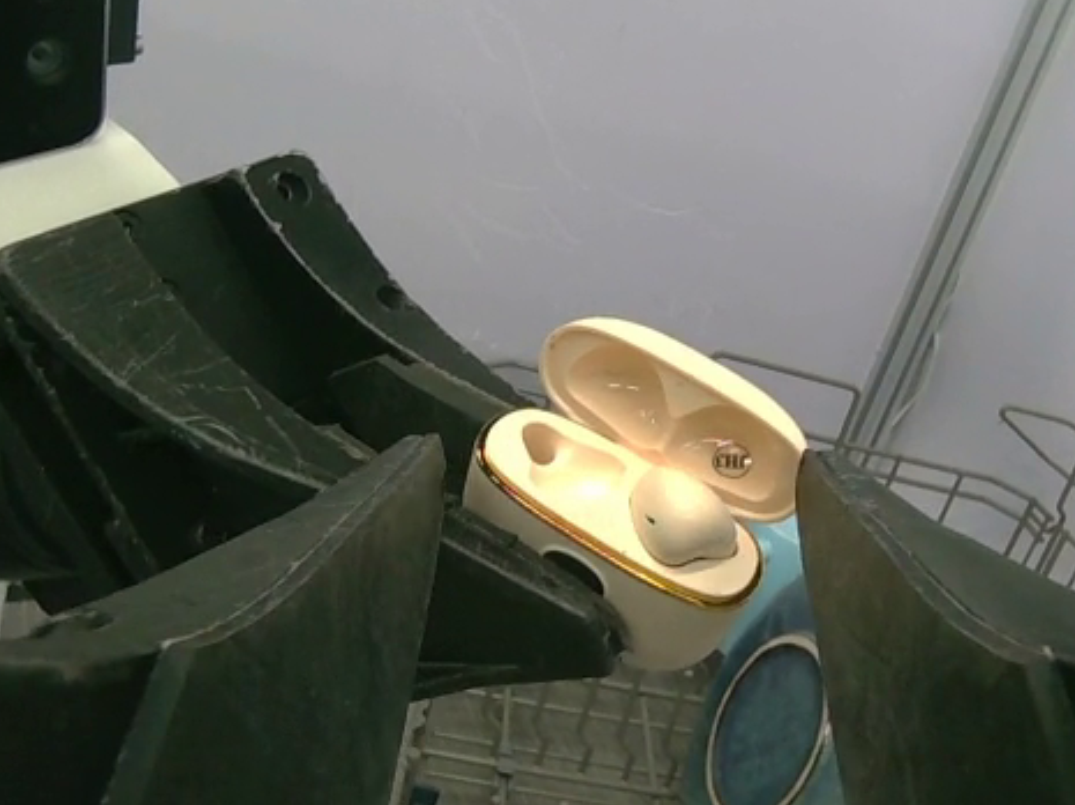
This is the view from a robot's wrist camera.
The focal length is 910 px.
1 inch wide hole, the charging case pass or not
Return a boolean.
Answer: False
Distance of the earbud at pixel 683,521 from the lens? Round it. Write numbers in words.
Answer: Six inches
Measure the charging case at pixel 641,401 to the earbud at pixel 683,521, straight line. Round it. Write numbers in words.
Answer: One inch
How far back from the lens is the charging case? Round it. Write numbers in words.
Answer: Six inches
